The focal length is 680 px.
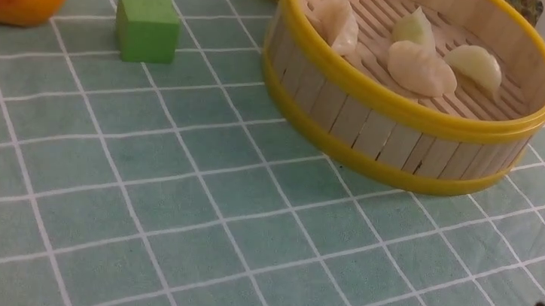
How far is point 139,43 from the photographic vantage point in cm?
46.2

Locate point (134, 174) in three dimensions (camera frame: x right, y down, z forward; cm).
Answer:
(-8.0, 1.2, 39.9)

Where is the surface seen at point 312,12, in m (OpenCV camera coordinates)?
(0.032, -0.110, 0.537)

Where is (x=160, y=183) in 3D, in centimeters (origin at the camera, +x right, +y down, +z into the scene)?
(-6.5, 1.8, 40.0)

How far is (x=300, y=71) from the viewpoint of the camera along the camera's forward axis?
1.503ft

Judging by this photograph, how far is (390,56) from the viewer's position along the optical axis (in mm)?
517

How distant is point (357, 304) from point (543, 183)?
0.228 metres

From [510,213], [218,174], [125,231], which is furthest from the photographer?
[510,213]

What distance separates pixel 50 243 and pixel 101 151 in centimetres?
7.4

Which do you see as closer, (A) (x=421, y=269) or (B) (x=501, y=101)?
(A) (x=421, y=269)

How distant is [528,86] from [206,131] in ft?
0.877

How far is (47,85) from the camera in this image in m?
0.429

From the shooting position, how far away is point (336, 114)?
45.0cm

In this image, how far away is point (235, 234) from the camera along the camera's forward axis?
389mm

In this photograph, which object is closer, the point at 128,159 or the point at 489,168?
the point at 128,159

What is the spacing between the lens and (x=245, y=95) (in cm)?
48.5

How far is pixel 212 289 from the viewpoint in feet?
1.167

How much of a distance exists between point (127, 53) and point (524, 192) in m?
0.306

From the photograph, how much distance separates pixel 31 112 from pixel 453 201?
0.282m

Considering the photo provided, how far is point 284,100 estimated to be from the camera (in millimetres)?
478

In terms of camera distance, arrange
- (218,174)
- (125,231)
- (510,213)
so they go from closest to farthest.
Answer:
1. (125,231)
2. (218,174)
3. (510,213)

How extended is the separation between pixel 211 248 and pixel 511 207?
237mm

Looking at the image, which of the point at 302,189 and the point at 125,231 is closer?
the point at 125,231
